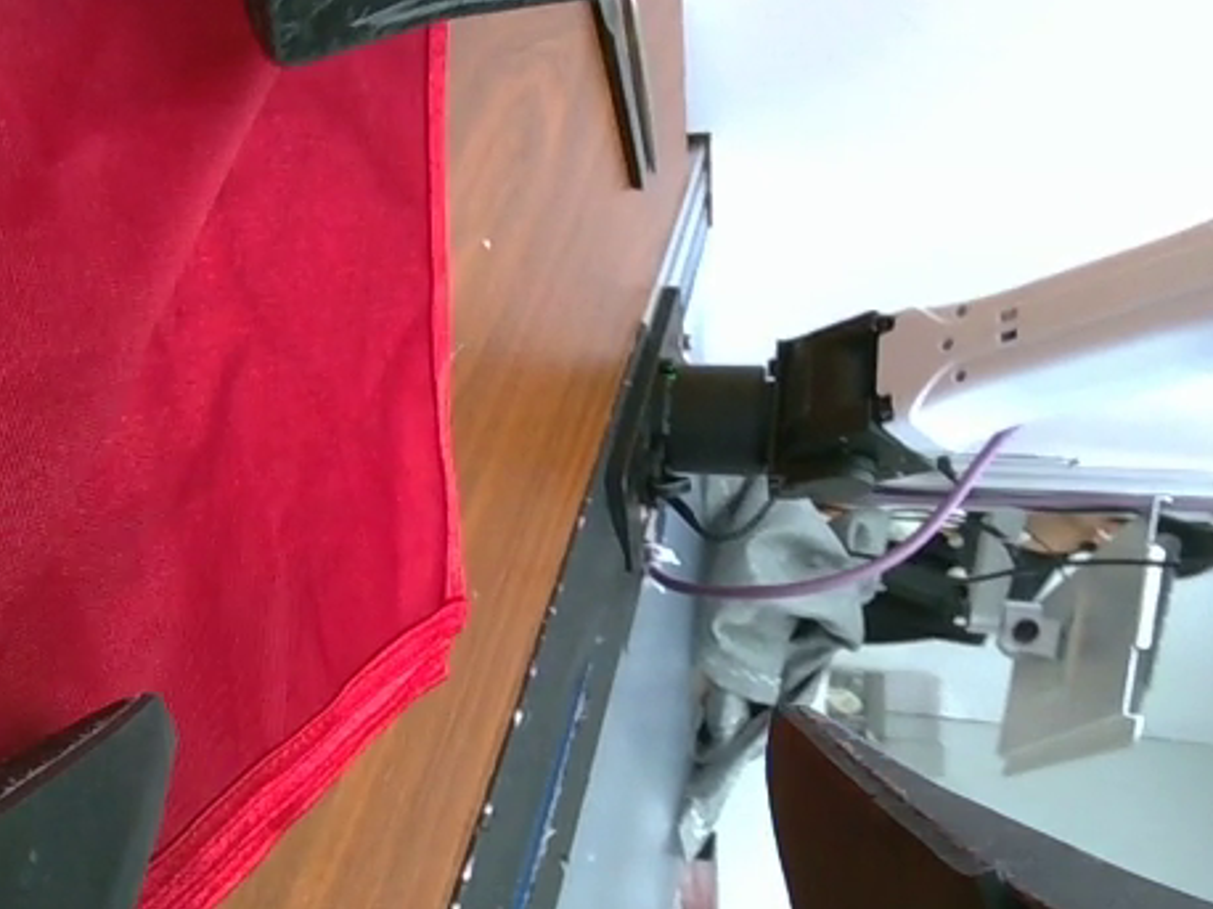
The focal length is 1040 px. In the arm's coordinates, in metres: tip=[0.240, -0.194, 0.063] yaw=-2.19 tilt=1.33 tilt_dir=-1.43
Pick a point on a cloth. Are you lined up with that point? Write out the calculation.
Cloth: pixel (54, 298)
Going straight down, the gripper lands at: (126, 688)
Gap right in the image ≈ -0.015 m
Gap up in the image ≈ 0.059 m
Image right, in the arm's axes = (cos(yaw), sin(yaw)) = (cos(-2.19), sin(-2.19)) = (-0.580, -0.814)
Image up, in the arm's axes = (-sin(yaw), cos(yaw)) = (0.814, -0.580)
Move = gap right · image right + gap up · image up = -0.015 · (-0.580, -0.814) + 0.059 · (0.814, -0.580) = (0.057, -0.022) m
Target = tip + move = (0.240, -0.194) + (0.057, -0.022) = (0.297, -0.216) m
Length of the move = √(0.057² + (-0.022)²) = 0.061 m
Lined up (within 0.02 m)? 0.061 ≥ 0.02, so no
